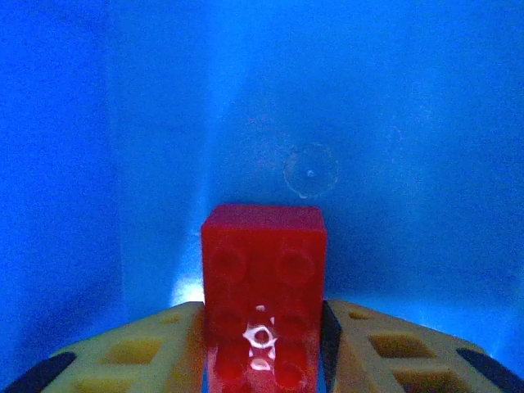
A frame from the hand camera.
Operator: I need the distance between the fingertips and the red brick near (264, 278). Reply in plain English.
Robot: Right now, the red brick near (264, 278) is 0.02 metres from the gripper tips.
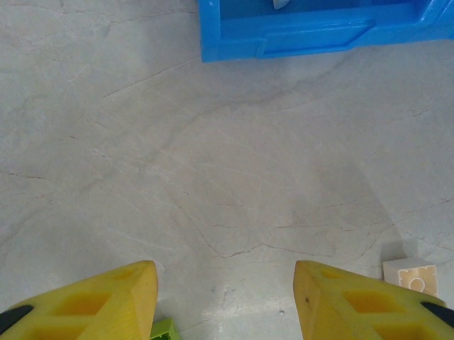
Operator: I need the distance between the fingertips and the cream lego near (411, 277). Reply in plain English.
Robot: Right now, the cream lego near (411, 277) is 0.20 metres from the gripper tips.
